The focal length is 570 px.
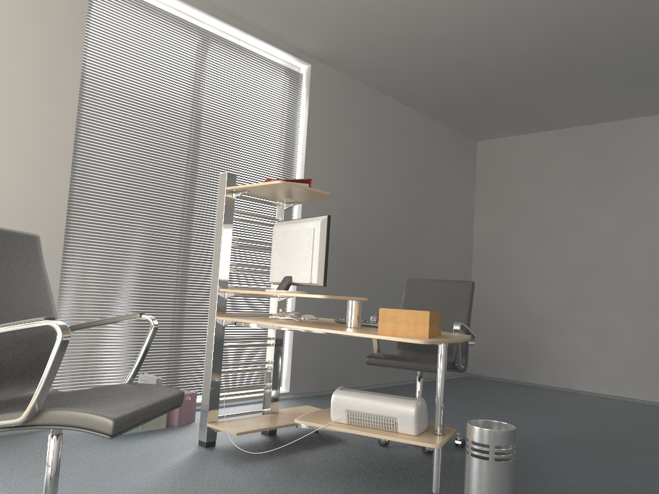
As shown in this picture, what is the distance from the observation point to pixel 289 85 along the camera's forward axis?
16.3 ft

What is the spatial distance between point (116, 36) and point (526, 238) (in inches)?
196

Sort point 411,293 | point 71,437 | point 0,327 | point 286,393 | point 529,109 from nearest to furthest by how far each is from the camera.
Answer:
point 0,327
point 71,437
point 411,293
point 286,393
point 529,109

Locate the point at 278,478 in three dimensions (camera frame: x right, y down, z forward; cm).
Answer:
(-25, 111, 274)

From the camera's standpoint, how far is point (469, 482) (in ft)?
8.04

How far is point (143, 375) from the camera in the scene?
3643 millimetres

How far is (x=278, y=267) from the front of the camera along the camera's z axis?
3.24 m

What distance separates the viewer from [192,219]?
4.22 meters

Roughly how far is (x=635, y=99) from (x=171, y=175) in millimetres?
4499

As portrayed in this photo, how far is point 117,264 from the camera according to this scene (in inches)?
149

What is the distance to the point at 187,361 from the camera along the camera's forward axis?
13.7 feet

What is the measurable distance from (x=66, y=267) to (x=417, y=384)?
2.31m

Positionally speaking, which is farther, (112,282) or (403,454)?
(112,282)

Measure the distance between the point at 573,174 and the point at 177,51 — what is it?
4.59 metres

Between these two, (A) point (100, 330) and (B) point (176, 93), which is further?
(B) point (176, 93)

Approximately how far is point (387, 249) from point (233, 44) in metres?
2.54

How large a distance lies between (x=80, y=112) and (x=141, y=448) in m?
2.08

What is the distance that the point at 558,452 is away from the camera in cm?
357

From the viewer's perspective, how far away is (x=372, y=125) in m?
5.75

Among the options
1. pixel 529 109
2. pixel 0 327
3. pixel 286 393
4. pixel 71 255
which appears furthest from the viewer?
pixel 529 109

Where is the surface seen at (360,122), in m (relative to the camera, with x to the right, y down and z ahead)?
(0.30, -1.22, 5.59)

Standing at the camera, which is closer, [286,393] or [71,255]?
[71,255]

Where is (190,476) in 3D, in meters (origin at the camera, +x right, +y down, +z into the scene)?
(-0.66, 1.08, 2.69)
